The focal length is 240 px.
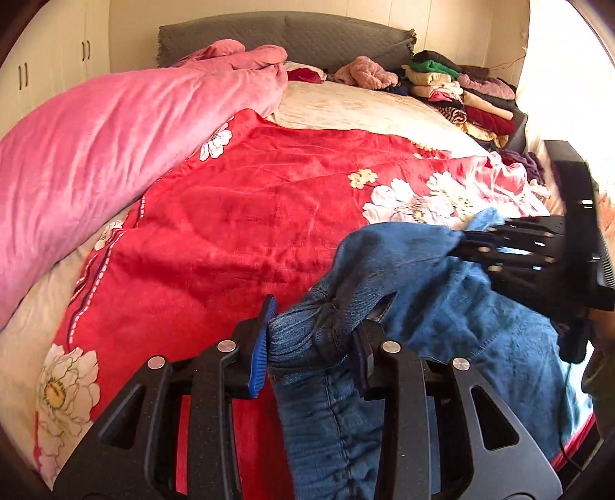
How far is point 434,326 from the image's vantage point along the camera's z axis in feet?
0.527

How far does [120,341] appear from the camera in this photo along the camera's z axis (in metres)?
0.151

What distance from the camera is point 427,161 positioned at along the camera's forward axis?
0.382 meters

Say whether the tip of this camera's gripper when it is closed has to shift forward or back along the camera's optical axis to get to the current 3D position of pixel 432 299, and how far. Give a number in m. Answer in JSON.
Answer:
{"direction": "forward", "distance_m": 0.034}

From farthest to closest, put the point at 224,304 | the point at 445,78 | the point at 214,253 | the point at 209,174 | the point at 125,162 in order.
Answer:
the point at 445,78 → the point at 209,174 → the point at 125,162 → the point at 214,253 → the point at 224,304

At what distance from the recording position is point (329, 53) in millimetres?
1323

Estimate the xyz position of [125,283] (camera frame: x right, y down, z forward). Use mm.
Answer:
(-184, 37, 187)

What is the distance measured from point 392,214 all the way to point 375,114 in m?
0.684

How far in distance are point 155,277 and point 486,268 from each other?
29.2 cm

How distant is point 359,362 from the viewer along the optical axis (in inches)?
2.84

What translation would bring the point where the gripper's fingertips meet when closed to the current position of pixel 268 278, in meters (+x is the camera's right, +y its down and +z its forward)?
(-0.035, -0.006, 0.081)

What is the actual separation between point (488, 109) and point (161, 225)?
2.024 metres

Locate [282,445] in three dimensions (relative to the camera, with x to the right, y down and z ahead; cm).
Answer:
(-1.6, 12.9, 11.4)

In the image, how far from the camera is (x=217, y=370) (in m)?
0.063

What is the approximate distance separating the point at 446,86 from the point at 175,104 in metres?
1.724

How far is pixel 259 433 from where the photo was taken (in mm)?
118

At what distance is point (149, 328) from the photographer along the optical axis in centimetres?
16.5

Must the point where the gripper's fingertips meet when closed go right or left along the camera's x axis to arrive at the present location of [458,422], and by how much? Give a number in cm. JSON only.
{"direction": "right", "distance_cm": 4.2}

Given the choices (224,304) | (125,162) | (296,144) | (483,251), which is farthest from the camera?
(296,144)

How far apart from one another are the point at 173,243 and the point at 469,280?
0.951 feet

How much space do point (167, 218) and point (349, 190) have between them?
220 mm

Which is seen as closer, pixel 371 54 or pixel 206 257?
pixel 206 257

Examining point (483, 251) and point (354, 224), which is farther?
point (354, 224)

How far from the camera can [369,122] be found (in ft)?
2.166

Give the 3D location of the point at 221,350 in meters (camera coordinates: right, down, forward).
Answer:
(-0.029, 0.036, 0.073)

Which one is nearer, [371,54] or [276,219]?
[276,219]

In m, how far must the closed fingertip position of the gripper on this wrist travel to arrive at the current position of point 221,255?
0.119
